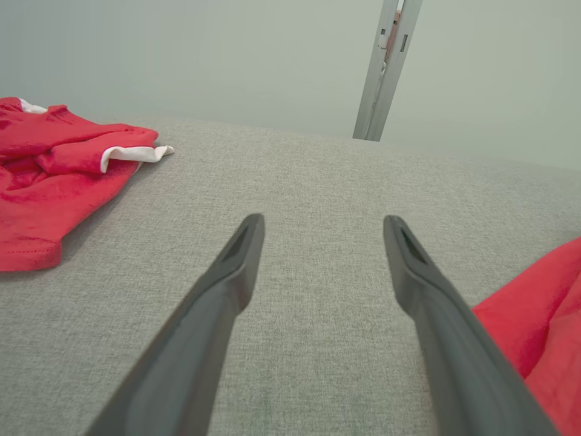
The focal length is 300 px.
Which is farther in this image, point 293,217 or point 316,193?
point 316,193

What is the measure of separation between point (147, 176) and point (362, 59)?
0.561 meters

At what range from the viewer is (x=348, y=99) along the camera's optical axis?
0.698 meters

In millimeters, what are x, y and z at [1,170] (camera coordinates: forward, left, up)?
(239, 228, 38)

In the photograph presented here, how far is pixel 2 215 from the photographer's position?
208mm

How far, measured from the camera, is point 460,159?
42.3cm

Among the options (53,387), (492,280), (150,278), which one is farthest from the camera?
(492,280)

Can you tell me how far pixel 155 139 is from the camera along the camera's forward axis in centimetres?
33.9

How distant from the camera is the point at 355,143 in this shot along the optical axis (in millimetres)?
432

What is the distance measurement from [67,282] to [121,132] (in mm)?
169

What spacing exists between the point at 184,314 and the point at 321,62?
2.296ft

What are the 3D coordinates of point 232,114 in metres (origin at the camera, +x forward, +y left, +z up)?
(0.733, 0.144, 0.258)

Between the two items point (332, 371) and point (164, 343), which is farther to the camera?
point (332, 371)

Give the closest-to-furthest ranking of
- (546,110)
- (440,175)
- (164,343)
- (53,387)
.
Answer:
(164,343) → (53,387) → (440,175) → (546,110)

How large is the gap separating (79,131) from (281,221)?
222mm

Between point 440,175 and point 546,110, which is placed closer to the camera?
point 440,175

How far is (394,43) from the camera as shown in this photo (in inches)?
24.52

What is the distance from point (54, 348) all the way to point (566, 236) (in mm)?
448

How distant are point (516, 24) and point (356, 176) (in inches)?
24.36

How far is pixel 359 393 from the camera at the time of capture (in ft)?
0.548

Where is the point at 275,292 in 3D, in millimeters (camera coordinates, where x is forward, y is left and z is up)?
(208, 10, -51)

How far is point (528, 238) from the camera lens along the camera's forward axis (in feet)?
0.901

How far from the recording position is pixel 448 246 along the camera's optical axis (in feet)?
0.837
